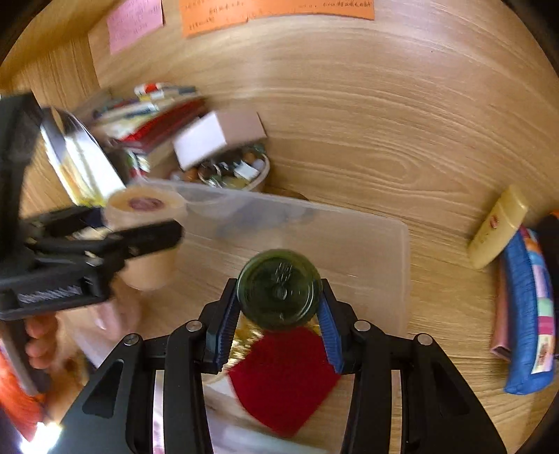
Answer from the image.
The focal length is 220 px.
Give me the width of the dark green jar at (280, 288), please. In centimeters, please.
4.1 centimeters
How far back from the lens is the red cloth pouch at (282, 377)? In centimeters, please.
12.0 centimeters
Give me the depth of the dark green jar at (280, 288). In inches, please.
4.0 inches
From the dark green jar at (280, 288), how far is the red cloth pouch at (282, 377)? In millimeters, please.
72 millimeters
